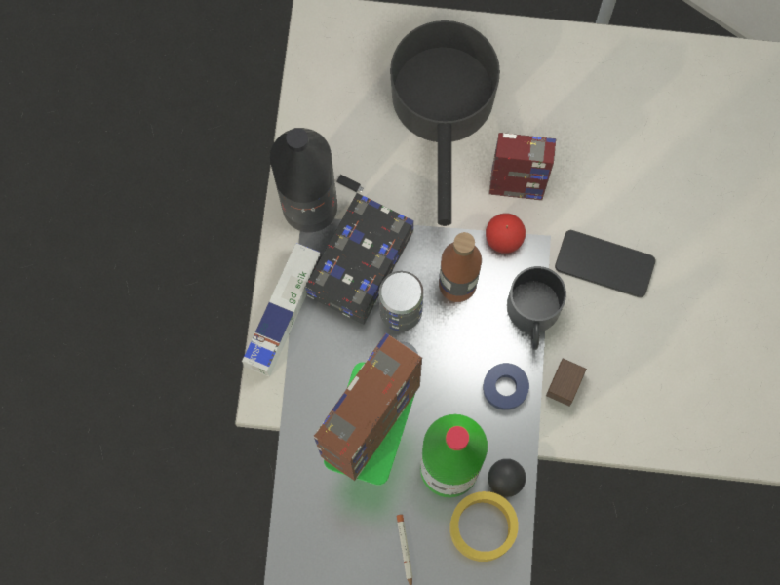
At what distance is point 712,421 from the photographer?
2.269 m

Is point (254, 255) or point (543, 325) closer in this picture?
point (543, 325)

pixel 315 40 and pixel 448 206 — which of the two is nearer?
pixel 448 206

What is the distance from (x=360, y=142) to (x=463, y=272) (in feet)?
1.106

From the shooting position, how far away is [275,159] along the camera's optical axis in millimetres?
2112

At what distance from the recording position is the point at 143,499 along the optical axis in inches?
124.77

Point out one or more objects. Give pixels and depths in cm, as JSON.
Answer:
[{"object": "box", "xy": [360, 257], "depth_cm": 226.9}]

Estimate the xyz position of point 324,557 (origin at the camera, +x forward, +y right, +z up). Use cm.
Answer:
(222.1, -9.8, -39.3)

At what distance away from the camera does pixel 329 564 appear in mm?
2219

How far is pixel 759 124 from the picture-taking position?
2.385 metres

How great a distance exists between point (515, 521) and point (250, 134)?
1.459 metres

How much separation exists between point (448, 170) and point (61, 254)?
52.34 inches

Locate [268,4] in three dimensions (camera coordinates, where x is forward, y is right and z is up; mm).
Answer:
(3446, -280, 664)

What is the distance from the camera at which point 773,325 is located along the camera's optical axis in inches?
90.75

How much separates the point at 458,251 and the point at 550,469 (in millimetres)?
1195

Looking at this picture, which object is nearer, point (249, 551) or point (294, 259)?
point (294, 259)

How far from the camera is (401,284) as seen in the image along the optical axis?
219.7cm

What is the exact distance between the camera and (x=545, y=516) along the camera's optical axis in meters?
3.157
